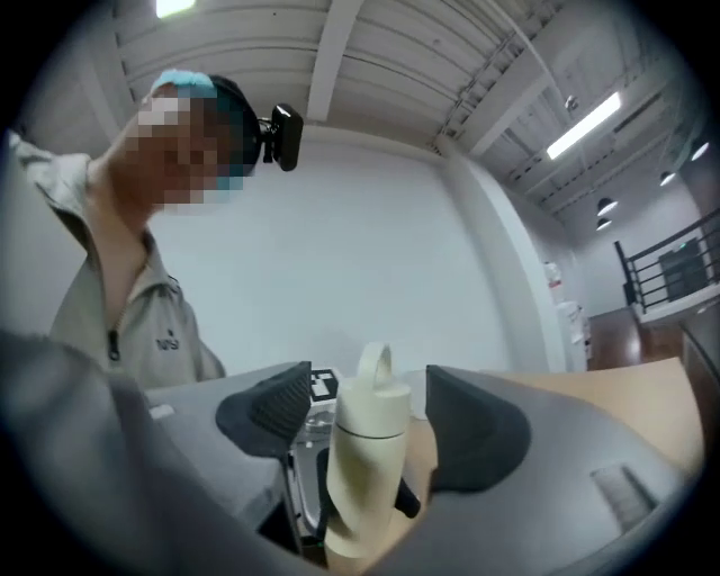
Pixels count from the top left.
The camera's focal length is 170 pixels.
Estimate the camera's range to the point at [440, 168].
143.6 centimetres
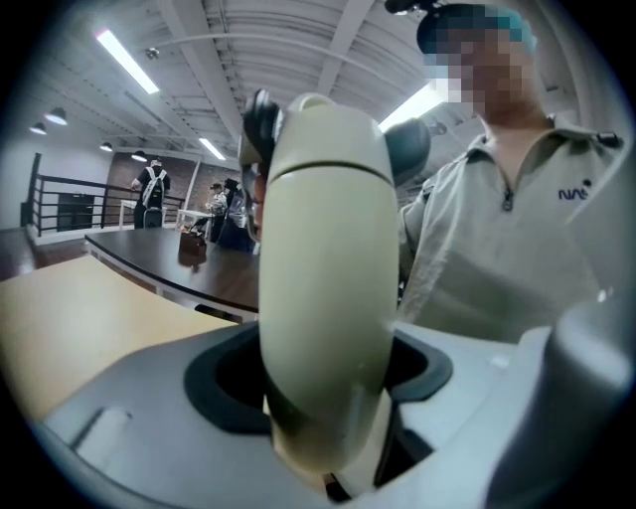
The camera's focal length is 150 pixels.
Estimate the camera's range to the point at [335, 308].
5.6 centimetres
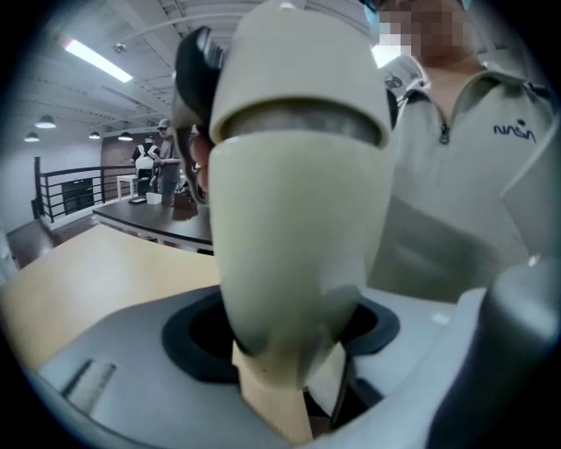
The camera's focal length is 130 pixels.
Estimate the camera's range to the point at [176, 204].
82.2 centimetres
